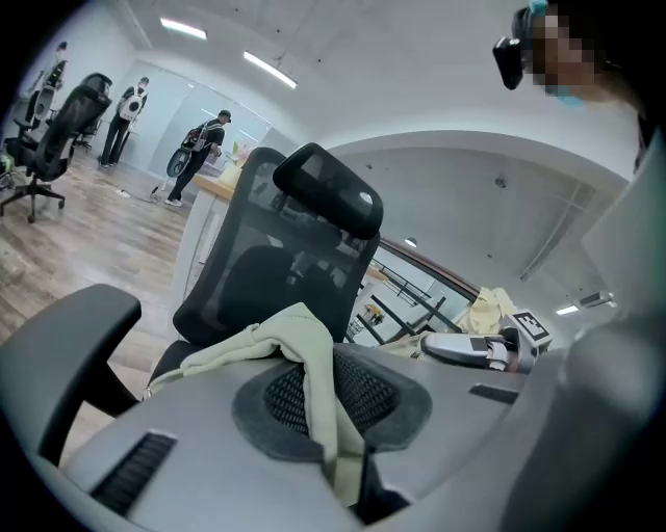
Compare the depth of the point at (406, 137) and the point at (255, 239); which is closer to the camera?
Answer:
The point at (255, 239) is nearer.
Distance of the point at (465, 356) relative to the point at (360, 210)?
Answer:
roughly 0.440 m
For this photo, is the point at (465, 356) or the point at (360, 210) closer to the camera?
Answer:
The closer one is the point at (465, 356).
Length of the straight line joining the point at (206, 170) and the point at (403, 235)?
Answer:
Best guess: 6.967 m.
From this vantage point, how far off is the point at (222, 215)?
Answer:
I'd estimate 0.396 m.
